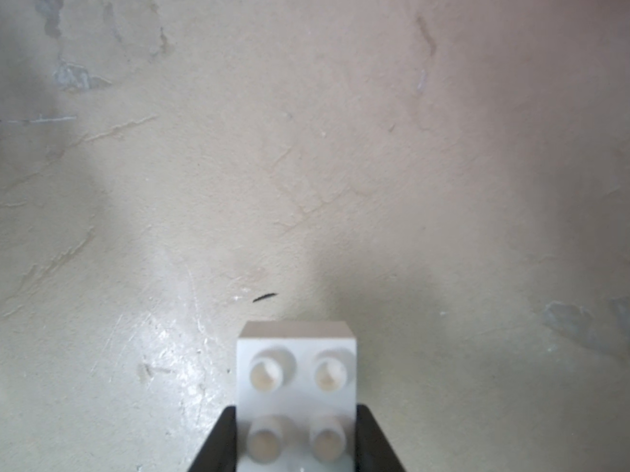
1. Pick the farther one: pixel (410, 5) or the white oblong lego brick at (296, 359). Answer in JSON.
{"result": "pixel (410, 5)"}
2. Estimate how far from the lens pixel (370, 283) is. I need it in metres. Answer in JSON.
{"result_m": 0.147}
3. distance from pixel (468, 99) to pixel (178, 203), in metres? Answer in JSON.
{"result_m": 0.139}
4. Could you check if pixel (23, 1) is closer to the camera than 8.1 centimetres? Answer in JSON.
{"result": false}
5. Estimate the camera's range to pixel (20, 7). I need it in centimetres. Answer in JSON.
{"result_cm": 15.1}
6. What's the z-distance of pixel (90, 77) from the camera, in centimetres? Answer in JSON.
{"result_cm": 15.0}
